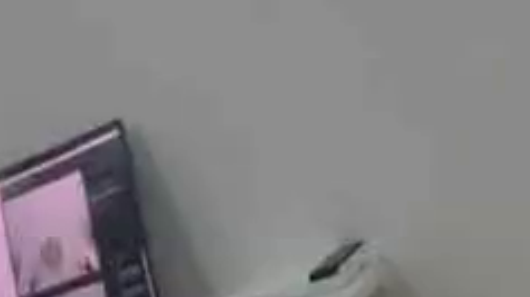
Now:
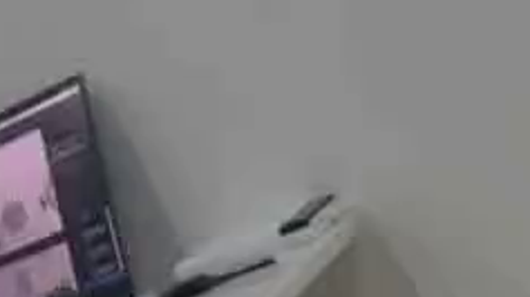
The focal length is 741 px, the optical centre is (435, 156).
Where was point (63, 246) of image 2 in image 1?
[99, 284]
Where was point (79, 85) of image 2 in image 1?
[118, 129]
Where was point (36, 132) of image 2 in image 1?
[77, 172]
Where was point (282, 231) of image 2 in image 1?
[312, 277]
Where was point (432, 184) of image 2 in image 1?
[458, 235]
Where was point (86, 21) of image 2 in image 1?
[128, 69]
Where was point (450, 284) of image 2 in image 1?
out of view
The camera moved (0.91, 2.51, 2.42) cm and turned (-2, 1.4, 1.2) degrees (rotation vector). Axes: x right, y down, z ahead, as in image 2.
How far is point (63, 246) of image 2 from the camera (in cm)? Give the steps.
Same point in image 1: (99, 284)
Lens distortion: small
Corrected for the turn = (99, 284) rotated by (2, -1.4, -1.2) degrees = (81, 266)
Shift in y = 266 - 246 = 20 px
Pixels from centre = 266 - 156 = 110 px
Depth = (focal length × move down - pixels from centre × move ahead) / shift = (741 × 2.51 - 110 × 2.42) / 20 = (1859.91 - 266.2) / 20 = 1593.71 / 20 = 79.7 cm
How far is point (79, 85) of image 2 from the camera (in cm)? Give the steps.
Same point in image 1: (118, 129)
Lens distortion: small
Corrected for the turn = (118, 129) rotated by (2, -1.4, -1.2) degrees = (95, 110)
Shift in y = 110 - 85 = 25 px
Pixels from centre = 110 - 156 = -46 px
Depth = (focal length × move down - pixels from centre × move ahead) / shift = (741 × 2.51 - (-46) × 2.42) / 25 = (1859.91 - (-111.32)) / 25 = 1971.23 / 25 = 78.8 cm
